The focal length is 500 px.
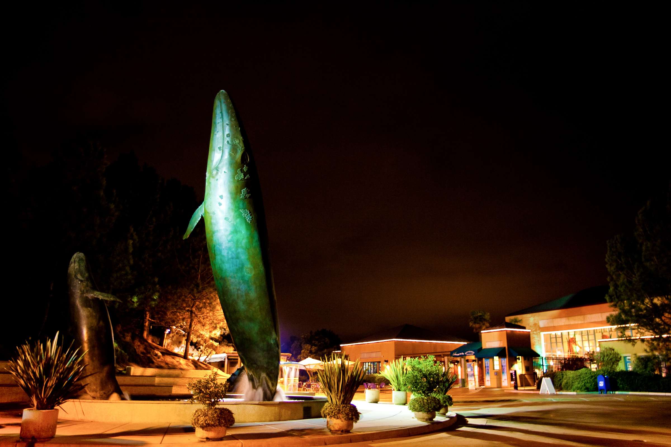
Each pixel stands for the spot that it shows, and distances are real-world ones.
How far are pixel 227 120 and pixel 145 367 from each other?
757 inches

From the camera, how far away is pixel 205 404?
878cm

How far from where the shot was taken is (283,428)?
998 cm

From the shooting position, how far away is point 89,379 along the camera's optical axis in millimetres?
11547

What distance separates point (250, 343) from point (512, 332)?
110ft

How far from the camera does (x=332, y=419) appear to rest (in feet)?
31.2

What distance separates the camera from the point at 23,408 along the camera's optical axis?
561 inches

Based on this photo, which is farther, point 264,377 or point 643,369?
point 643,369

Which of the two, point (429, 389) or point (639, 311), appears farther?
point (639, 311)

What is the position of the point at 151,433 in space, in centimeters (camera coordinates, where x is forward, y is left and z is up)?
(912, 333, -381)

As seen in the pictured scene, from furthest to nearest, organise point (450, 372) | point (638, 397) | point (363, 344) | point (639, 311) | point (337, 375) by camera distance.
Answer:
point (363, 344) → point (639, 311) → point (638, 397) → point (450, 372) → point (337, 375)

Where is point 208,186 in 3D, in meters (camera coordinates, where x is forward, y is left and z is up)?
(12.20, 3.09, 0.89)

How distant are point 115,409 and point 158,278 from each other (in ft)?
66.1

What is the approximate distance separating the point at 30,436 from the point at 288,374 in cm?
3237

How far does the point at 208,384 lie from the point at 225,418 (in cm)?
70

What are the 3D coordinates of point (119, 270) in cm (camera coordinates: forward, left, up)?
(2241, 964, -211)

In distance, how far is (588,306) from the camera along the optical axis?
42656mm

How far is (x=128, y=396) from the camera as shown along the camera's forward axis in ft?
41.4

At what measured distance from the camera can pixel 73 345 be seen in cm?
1198

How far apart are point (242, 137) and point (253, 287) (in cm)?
365

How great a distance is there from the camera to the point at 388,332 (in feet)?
170

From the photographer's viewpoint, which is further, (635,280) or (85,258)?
(635,280)

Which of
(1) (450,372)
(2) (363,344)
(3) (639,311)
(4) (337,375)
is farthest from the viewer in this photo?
(2) (363,344)
